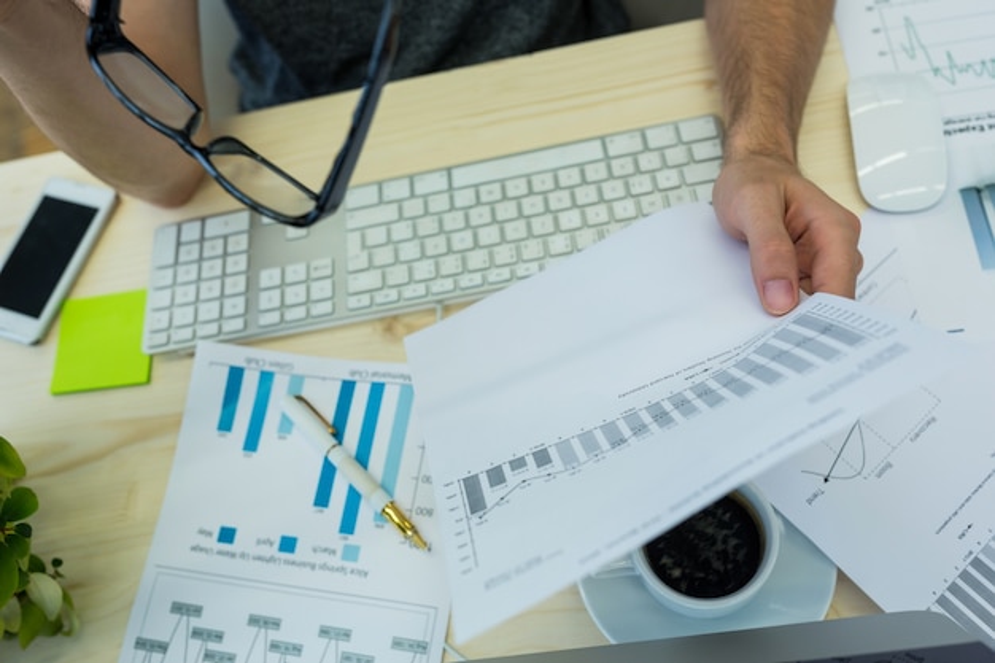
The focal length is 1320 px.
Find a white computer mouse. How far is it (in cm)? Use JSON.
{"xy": [897, 142], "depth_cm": 92.2}
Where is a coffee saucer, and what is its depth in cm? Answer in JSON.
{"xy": [766, 608], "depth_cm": 80.7}
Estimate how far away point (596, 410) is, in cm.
74.9
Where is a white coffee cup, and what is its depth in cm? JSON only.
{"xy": [711, 566], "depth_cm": 79.4}
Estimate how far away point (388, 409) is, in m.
0.917
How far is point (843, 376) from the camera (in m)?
0.667
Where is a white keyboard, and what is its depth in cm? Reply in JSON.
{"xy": [420, 236], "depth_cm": 96.0}
